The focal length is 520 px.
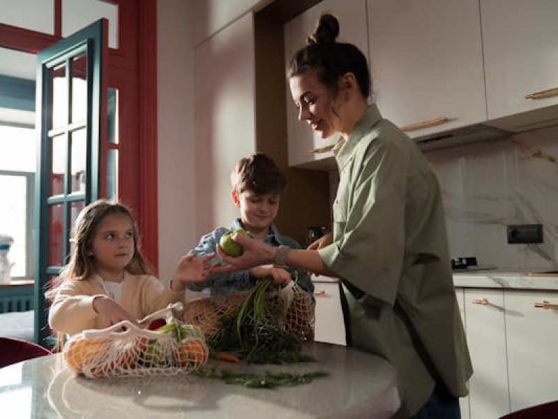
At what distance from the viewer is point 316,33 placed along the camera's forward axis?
46.1 inches

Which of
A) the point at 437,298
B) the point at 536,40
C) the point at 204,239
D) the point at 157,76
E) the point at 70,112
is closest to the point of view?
the point at 437,298

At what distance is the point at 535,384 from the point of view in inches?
71.2

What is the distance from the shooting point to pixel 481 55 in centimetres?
218

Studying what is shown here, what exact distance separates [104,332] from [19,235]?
6392 millimetres

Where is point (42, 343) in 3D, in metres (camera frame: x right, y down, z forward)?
(-1.28, 0.72, 2.81)

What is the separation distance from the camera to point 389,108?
2535mm

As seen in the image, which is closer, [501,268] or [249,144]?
[501,268]

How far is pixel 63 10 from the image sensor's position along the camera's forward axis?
3178 mm

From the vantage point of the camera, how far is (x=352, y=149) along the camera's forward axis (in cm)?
110

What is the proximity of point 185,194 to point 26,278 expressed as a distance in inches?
158

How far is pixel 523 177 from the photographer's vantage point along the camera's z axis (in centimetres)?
237

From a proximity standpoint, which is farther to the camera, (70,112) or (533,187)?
(70,112)

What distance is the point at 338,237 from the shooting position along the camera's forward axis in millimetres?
1012

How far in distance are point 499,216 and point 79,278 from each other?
190 centimetres

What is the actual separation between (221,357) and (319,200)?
245 cm

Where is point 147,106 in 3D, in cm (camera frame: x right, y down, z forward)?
(-85, -67, 338)

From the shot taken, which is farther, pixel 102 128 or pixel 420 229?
pixel 102 128

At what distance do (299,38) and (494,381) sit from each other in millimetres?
2161

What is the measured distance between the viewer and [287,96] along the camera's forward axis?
3201 millimetres

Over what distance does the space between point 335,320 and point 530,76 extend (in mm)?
1371

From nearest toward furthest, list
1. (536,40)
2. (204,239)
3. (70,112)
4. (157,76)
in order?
(204,239), (536,40), (70,112), (157,76)

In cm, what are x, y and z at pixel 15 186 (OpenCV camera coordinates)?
(-327, -29, 647)
